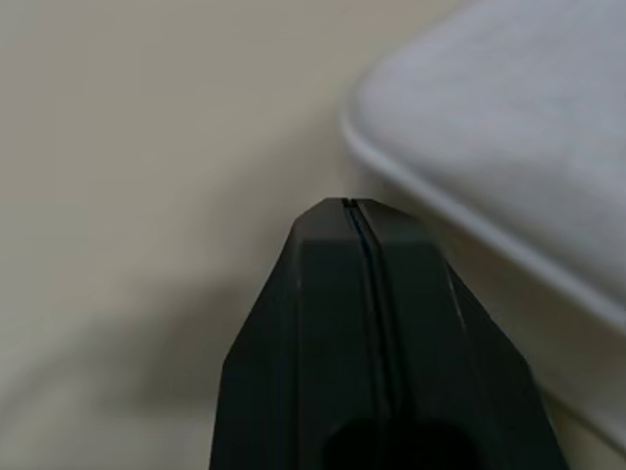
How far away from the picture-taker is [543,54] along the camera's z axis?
10.4 cm

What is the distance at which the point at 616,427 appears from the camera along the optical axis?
0.089m

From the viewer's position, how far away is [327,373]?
0.061 m

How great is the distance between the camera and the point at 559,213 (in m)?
0.083

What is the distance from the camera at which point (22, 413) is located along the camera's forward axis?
0.353ft

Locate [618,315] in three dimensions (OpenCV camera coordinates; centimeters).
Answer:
(3.6, 0.9, 8.0)

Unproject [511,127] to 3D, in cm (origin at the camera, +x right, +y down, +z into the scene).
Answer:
(2.8, -1.5, 9.3)

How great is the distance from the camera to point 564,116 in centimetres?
9.4

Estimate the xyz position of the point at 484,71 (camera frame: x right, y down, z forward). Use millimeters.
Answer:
(27, -26, 102)

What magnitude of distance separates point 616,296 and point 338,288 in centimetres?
3.6

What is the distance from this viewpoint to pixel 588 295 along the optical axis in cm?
8.1

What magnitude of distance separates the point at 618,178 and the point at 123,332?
0.082 meters

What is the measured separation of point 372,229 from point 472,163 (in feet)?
0.066

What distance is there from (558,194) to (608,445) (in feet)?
0.113

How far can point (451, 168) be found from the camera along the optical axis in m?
0.090

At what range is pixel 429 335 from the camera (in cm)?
6.6
